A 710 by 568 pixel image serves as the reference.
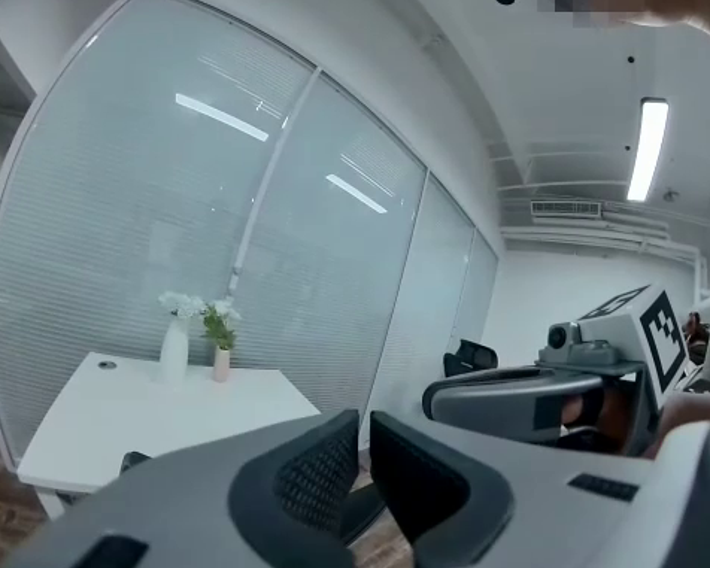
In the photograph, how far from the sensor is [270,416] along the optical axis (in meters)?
0.673

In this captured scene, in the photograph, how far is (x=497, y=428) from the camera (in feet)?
0.284

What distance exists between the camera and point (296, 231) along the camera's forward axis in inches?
42.82

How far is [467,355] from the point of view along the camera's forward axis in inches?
58.06

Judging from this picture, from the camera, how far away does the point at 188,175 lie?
2.428ft

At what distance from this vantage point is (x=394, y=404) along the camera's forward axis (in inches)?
66.25

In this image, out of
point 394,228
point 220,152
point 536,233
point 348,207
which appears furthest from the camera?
point 536,233

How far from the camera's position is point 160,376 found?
1.999ft

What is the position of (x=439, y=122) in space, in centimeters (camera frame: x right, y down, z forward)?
(72.7, -145.6, 173.8)

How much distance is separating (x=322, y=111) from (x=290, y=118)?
21.9cm

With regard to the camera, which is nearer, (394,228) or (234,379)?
(234,379)

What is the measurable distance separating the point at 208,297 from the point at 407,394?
1.691 m

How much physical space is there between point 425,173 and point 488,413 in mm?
1926

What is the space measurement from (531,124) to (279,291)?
9.483 feet

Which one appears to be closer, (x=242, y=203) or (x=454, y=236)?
(x=242, y=203)

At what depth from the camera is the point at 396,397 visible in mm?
1681

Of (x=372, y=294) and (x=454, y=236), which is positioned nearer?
(x=372, y=294)

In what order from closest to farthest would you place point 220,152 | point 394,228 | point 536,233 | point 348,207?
point 220,152, point 348,207, point 394,228, point 536,233

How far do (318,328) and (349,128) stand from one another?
1.177 meters

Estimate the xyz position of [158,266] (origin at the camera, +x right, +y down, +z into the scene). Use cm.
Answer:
(-73.7, -8.4, 70.5)

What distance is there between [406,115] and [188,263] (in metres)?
1.697

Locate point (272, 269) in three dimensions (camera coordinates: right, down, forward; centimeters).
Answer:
(-38.6, -7.4, 102.6)

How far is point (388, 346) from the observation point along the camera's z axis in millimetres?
1566
